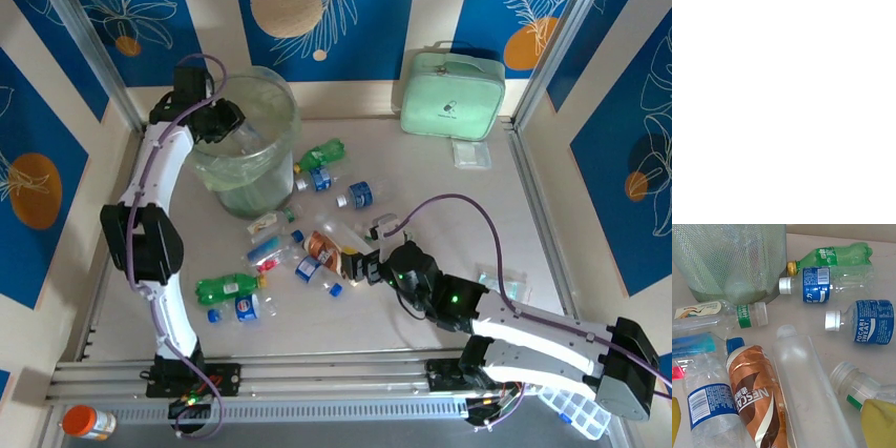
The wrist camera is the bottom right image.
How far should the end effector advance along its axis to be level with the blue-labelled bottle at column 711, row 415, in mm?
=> The blue-labelled bottle at column 711, row 415: 99mm.
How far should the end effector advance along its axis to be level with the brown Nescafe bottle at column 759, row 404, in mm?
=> The brown Nescafe bottle at column 759, row 404: 107mm.
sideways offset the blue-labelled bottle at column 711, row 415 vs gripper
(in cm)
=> About 6.4cm left, I think.
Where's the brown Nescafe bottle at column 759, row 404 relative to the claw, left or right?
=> Going by the photo, left.
